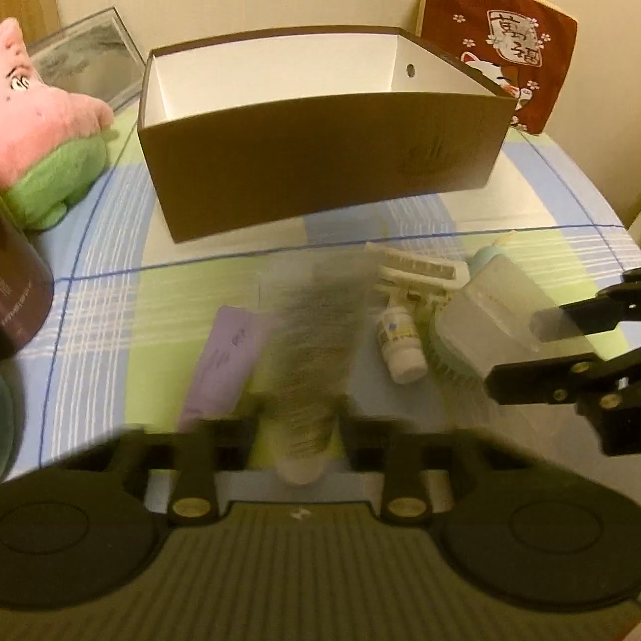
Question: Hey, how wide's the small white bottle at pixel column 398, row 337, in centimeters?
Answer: 2.6 centimeters

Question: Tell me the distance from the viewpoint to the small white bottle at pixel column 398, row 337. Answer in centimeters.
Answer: 23.6 centimeters

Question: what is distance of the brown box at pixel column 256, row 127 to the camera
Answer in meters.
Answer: 0.239 meters

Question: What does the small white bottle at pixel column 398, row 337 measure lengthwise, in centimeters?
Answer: 5.4 centimeters

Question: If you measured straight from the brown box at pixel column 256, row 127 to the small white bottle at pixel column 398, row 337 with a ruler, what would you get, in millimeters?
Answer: 177 millimeters

